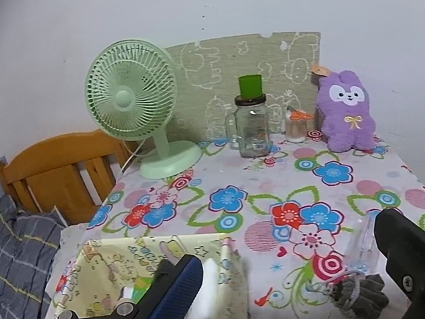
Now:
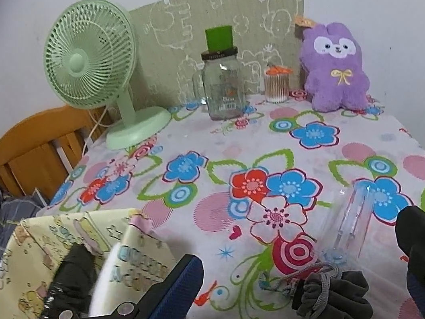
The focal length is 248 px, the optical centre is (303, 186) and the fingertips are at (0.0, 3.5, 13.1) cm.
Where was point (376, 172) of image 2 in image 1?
[384, 204]
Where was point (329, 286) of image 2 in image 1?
[359, 283]
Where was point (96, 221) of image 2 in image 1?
[185, 243]
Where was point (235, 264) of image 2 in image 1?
[285, 274]
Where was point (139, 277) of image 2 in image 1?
[233, 281]
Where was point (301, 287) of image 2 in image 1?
[340, 285]
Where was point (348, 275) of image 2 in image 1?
[370, 277]
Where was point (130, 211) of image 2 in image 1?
[221, 235]
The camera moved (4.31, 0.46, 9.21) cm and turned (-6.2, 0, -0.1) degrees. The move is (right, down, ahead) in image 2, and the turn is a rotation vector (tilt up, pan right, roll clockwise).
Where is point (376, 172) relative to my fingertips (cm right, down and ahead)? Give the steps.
Same point in image 1: (384, 204)
Lens distortion: small
With the camera's turn undone = (384, 204) rotated by (6.2, 0, 0.1) degrees = (384, 177)
Disparity in x = 384 - 376 = 8 px, too small to triangulate
Depth by eye ≈ 33.6 cm
Right of the camera ≈ 10.2 cm
Down from the camera ≈ -1.9 cm
Offset = (right, down, depth) - fingertips = (10.2, -1.9, 33.6) - (0.0, 3.5, 13.1) = (10.2, -5.4, 20.5) cm
Between the fingers? no
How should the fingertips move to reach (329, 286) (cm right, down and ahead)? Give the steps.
Same point in image 1: (359, 283)
Lens distortion: too large to triangulate
Depth by eye ≈ 17.5 cm
Right of the camera ≈ 1.9 cm
Down from the camera ≈ 7.5 cm
Offset = (right, down, depth) - fingertips = (1.9, 7.5, 17.5) - (0.0, 3.5, 13.1) = (1.9, 4.0, 4.4) cm
Between the fingers? no
